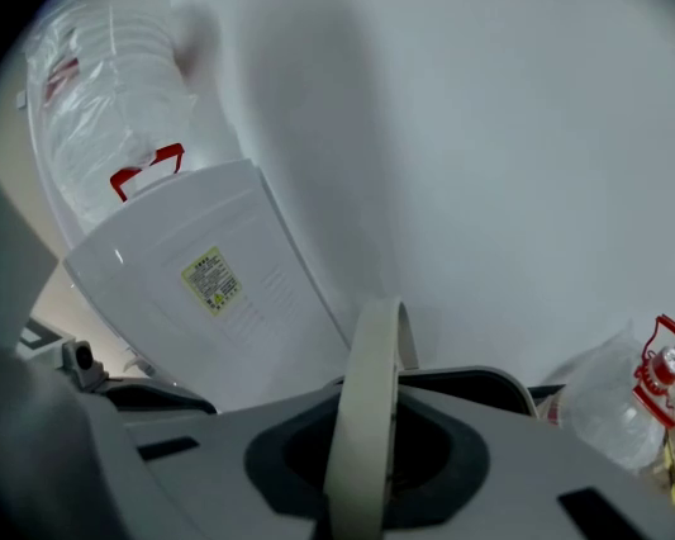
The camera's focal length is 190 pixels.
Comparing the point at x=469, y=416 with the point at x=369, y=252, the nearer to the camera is the point at x=469, y=416.
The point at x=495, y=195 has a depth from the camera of 190 millimetres.
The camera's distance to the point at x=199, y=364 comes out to 197 millimetres.
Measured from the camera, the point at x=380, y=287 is 355 millimetres away.
